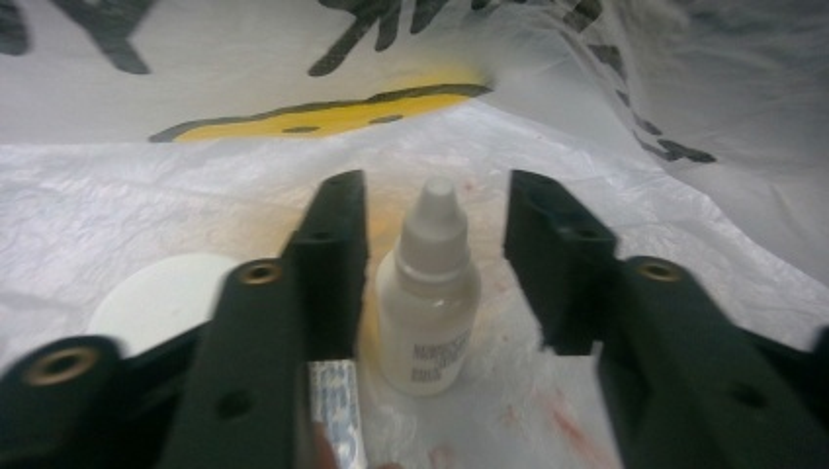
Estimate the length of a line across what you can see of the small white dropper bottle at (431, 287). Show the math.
Physical size ≈ 2.8 cm
Endpoints: (376, 287), (479, 287)
Size in the image = 479 - 376 = 103 px
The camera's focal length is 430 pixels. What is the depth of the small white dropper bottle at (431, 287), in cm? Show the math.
Distance from the camera = focal length · physical size / size in the image = 430 · 2.8 / 103 = 11.7 cm
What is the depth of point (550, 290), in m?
0.09
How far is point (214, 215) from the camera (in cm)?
19.3
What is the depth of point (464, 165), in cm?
23.4
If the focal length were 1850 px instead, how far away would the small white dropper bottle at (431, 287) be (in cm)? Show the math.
Distance from the camera = focal length · physical size / size in the image = 1850 · 2.8 / 103 = 50.3 cm
